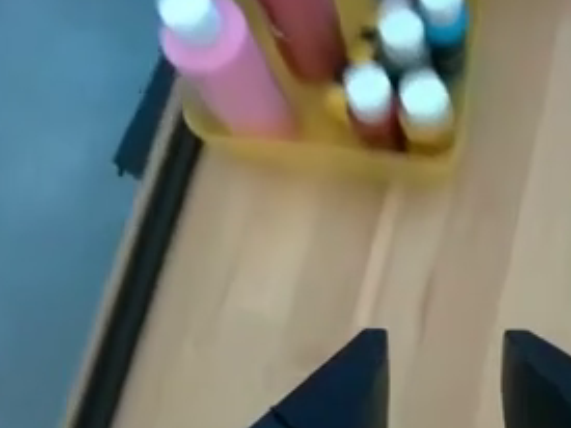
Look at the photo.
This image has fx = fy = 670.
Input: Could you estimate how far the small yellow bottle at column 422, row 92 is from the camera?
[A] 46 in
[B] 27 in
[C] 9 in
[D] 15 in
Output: [D]
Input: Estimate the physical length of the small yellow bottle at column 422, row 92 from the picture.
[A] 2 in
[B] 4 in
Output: [A]
